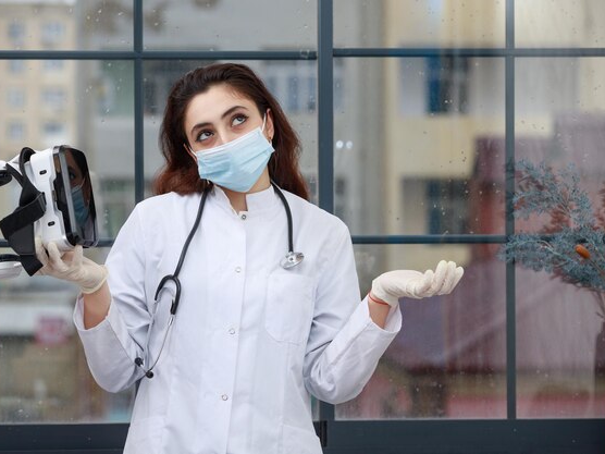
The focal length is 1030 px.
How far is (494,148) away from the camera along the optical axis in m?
3.59

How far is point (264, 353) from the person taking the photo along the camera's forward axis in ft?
6.16

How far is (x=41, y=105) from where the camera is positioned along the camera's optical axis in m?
3.55

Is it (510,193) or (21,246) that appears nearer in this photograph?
(21,246)

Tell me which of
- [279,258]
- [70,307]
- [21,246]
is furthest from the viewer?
[70,307]

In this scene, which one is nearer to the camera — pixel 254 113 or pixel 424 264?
pixel 254 113

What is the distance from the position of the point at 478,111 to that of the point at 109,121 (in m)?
1.28

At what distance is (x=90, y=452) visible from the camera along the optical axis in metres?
3.50

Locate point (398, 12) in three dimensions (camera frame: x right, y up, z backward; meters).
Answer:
(0.34, 0.75, -3.61)

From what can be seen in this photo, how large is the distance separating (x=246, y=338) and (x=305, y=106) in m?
1.84

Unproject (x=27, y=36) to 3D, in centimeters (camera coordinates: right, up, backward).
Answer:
(-94, 65, -353)

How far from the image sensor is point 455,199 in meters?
3.60

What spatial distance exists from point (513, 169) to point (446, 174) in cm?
23

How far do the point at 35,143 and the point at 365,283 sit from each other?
1236 millimetres

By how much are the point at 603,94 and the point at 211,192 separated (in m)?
2.04

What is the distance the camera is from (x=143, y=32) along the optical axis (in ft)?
11.6

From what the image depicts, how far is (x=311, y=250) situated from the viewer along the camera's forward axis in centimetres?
198

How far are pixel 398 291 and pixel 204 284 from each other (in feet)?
1.20

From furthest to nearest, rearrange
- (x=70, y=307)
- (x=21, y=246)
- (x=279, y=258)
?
(x=70, y=307) → (x=279, y=258) → (x=21, y=246)

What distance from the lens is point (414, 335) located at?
3.56m

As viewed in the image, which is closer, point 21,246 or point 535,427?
point 21,246

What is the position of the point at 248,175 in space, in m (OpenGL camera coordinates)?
(-0.10, 0.10, -1.96)

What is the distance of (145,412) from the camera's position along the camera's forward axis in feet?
6.15
